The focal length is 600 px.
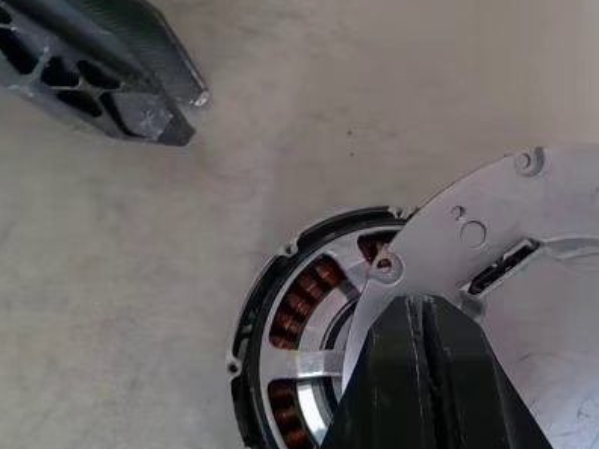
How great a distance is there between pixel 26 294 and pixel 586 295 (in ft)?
0.470

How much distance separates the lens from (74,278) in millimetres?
174

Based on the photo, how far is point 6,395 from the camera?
0.156 meters

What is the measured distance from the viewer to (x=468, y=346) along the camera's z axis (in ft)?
0.251

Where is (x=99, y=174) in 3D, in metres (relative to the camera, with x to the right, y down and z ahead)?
(-0.062, -0.016, 0.191)

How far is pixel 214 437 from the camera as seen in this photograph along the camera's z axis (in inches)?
6.35

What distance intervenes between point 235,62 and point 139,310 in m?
0.103

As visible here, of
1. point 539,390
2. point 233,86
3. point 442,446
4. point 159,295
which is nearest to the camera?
point 442,446

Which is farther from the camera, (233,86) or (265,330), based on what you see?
(233,86)

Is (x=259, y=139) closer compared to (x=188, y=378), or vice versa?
(x=188, y=378)

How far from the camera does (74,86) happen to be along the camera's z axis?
0.501ft

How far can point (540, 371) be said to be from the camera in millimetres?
101

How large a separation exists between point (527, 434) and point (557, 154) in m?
0.056

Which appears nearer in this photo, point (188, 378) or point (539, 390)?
point (539, 390)

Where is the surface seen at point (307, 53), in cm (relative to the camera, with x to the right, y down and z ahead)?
(0.3, -6.8, 23.8)

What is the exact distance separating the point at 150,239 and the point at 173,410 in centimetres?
5.2

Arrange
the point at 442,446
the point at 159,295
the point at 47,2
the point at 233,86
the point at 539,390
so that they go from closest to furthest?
the point at 442,446 → the point at 539,390 → the point at 47,2 → the point at 159,295 → the point at 233,86

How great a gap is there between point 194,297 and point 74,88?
0.215 ft

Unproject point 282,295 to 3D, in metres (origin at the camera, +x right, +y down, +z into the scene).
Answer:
(-0.004, 0.018, 0.156)

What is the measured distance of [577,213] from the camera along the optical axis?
0.104 meters

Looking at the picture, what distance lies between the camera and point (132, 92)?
0.156m

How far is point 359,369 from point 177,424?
0.322ft

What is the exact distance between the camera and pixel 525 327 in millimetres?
102
